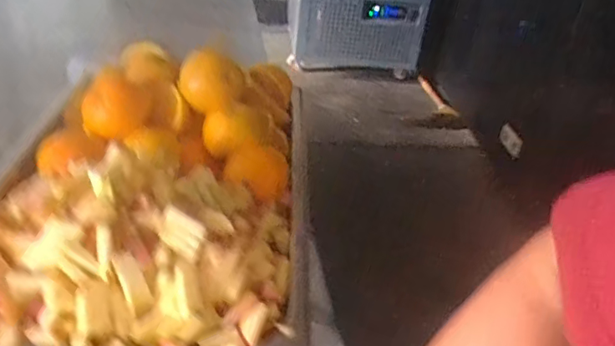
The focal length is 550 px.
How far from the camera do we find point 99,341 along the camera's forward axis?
1.350ft

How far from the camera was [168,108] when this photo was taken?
2.071 feet

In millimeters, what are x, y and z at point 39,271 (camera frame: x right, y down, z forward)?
(-200, 73, 410)

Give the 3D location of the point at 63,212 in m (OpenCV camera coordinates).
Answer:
(-0.206, 0.034, 0.464)

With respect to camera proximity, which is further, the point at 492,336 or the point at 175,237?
the point at 175,237

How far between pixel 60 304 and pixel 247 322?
0.459 ft

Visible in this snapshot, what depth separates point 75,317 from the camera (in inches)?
16.14

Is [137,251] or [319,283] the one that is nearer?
[137,251]

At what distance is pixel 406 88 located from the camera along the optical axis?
2.55 meters

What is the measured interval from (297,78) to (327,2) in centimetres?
38.0

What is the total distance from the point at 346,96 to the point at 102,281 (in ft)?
7.81

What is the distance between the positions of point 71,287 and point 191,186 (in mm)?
138

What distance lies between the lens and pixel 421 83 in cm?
234.2

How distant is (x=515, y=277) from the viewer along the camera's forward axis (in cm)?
31.5

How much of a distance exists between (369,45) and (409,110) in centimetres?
53.8

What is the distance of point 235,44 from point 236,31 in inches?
2.20

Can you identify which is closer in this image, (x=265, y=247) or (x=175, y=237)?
(x=175, y=237)

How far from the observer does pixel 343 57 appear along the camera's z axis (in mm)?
2882

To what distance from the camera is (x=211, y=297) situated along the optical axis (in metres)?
0.44

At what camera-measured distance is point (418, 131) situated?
222.7cm

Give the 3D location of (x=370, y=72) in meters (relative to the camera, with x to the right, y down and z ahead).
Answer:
(0.282, -0.450, 2.450)

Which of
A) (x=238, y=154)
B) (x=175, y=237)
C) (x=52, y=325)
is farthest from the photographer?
(x=238, y=154)

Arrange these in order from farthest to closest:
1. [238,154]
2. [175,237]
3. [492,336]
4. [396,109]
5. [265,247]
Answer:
1. [396,109]
2. [238,154]
3. [265,247]
4. [175,237]
5. [492,336]
